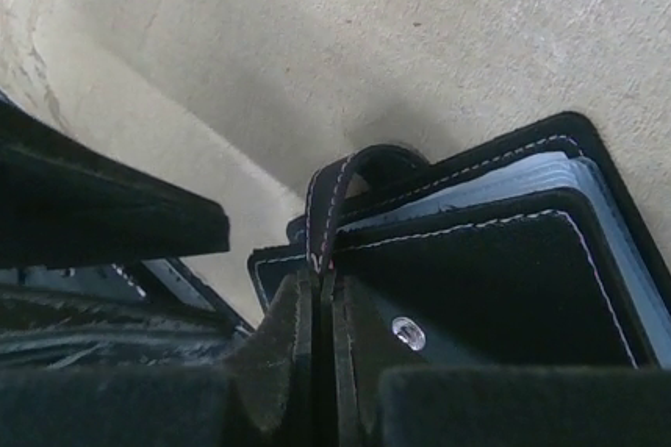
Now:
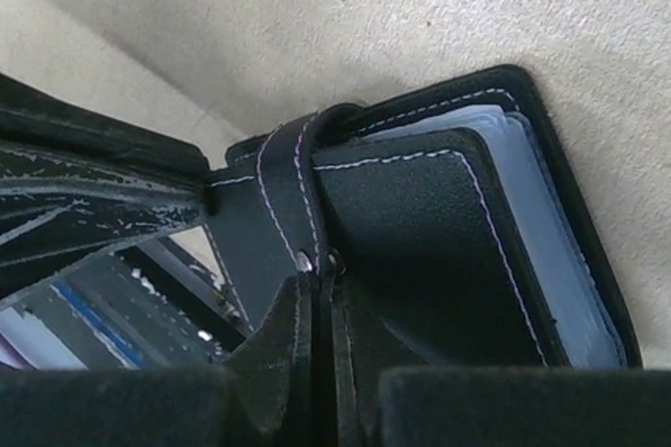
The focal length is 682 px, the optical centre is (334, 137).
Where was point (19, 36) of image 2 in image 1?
[92, 88]
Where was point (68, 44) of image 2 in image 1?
[145, 103]
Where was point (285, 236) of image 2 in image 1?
hidden
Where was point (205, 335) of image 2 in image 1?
hidden
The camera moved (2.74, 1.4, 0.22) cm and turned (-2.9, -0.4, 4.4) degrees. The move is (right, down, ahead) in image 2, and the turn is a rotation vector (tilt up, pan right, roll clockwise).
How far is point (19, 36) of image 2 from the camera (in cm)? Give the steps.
In image 1: (92, 88)
Lens distortion: small
With the camera's turn undone = (92, 88) rotated by (2.9, 0.4, -4.4) degrees = (92, 72)
Disparity in x = 92 − 19 = 73 px
Pixels from centre = 92 − 334 = -242 px
Depth = (focal length × move right − pixels from centre × move ahead) ÷ disparity = (682 × 2.74 − (-242) × 0.22) ÷ 73 = (1868.68 − (-53.24)) ÷ 73 = 1921.92 ÷ 73 = 26.3 cm
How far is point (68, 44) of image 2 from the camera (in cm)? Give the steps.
In image 1: (145, 103)
Lens distortion: small
With the camera's turn undone = (145, 103) rotated by (2.9, 0.4, -4.4) degrees = (146, 83)
Disparity in x = 146 − 68 = 78 px
Pixels from centre = 146 − 334 = -188 px
Depth = (focal length × move right − pixels from centre × move ahead) ÷ disparity = (682 × 2.74 − (-188) × 0.22) ÷ 78 = (1868.68 − (-41.36)) ÷ 78 = 1910.04 ÷ 78 = 24.5 cm
